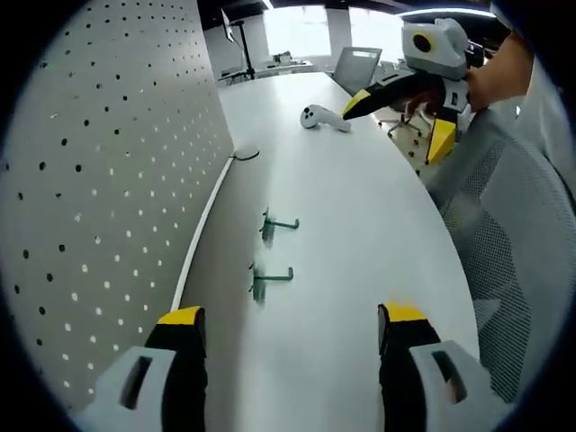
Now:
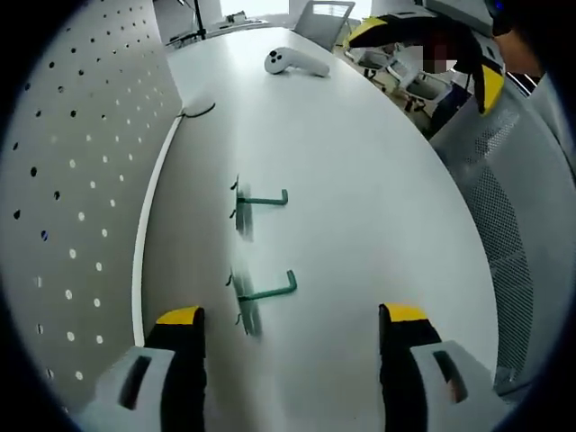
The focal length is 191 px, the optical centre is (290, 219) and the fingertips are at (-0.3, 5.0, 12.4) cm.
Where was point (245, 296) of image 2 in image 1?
[259, 276]
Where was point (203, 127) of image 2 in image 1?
[249, 169]
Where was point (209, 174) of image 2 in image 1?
[249, 206]
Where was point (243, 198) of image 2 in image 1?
[269, 221]
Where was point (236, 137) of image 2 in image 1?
[272, 179]
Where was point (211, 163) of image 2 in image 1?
[251, 198]
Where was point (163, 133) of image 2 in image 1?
[218, 169]
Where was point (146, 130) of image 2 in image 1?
[196, 161]
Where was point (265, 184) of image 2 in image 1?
[286, 214]
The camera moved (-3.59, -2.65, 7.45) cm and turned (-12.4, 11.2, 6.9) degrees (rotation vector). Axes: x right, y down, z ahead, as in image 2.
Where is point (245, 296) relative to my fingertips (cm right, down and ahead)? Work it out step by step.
Same point in image 1: (259, 276)
Lens distortion: small
With the camera's turn undone = (259, 276) rotated by (12.4, -11.2, -6.9) degrees = (226, 240)
Disparity in y = 240 − 296 = -56 px
Pixels from centre = 240 − 219 = 21 px
Depth = (focal length × move down − pixels from centre × move ahead) / disparity = (191 × (-2.65) − 21 × 7.45) / (-56) = (-506.15 − 156.45) / (-56) = -662.6 / (-56) = 11.8 cm
Right of the camera ≈ -3.0 cm
Down from the camera ≈ 5.1 cm
Offset = (right, down, depth) − fingertips = (-3.0, 5.1, 11.8) − (-0.3, 5.0, 12.4) = (-2.7, 0.1, -0.6) cm
If I closed now, would that point be between the fingertips? maybe
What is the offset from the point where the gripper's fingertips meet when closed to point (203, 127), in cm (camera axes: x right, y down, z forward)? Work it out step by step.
Same point in image 1: (249, 169)
Lens distortion: too large to triangulate
Depth by eye ≈ 21.2 cm
Right of the camera ≈ -11.5 cm
Down from the camera ≈ -12.3 cm
Offset = (right, down, depth) − fingertips = (-11.5, -12.3, 21.2) − (-0.3, 5.0, 12.4) = (-11.2, -17.3, 8.8) cm
If I closed now, would that point be between the fingertips? no
